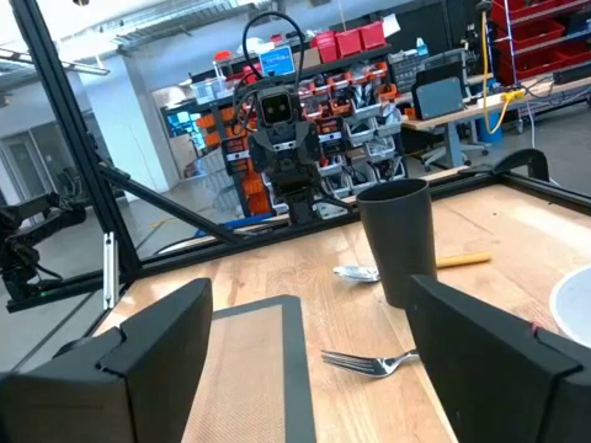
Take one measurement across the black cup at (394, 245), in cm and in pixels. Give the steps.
True size ≈ 6.3 cm
Edge pixels: (372, 250), (432, 237)
Apparent size = √((432 − 372)² + (250 − 237)²) = 61 px
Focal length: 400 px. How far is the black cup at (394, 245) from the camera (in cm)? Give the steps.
Depth = focal length × true size / apparent size = 400 × 6.3 / 61 = 41.3 cm
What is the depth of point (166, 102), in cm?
518.5
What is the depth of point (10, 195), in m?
4.832
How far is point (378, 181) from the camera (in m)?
2.363
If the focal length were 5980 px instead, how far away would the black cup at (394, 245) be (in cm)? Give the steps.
Depth = focal length × true size / apparent size = 5980 × 6.3 / 61 = 617.6 cm
